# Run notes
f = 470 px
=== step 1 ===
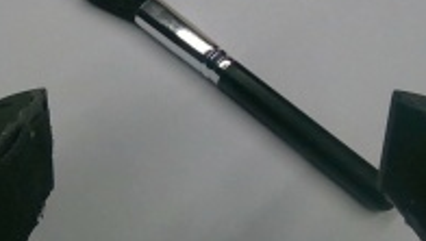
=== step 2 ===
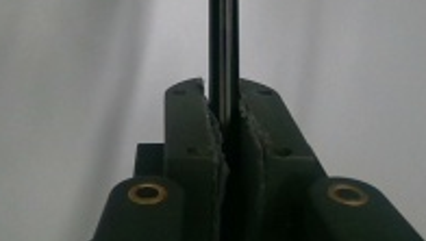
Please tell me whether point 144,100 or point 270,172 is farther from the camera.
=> Point 144,100 is more distant.
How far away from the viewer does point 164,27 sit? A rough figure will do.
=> 17 centimetres from the camera.
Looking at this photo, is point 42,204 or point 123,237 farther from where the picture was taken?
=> Point 42,204 is further.
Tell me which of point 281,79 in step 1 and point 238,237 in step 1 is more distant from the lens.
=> point 281,79 in step 1
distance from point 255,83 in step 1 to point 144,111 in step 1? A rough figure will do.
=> My estimate is 4 centimetres.
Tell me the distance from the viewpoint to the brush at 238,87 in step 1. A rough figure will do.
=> Depth: 18 centimetres.
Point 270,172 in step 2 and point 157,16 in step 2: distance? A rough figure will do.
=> About 11 centimetres.
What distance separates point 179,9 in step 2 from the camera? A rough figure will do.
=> Looks like 18 centimetres.
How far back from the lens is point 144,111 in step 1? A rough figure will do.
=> 18 centimetres.
